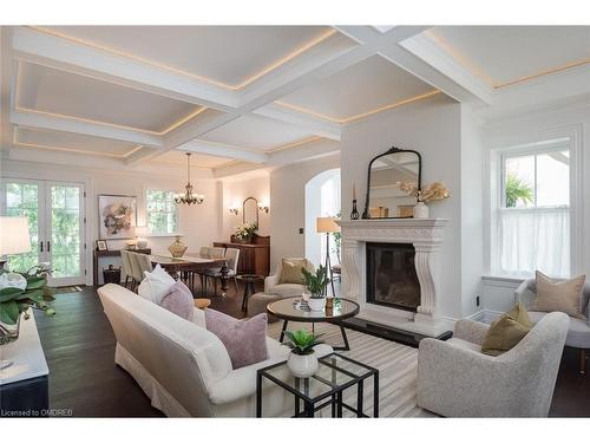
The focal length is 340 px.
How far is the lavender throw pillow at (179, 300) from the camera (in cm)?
278.5
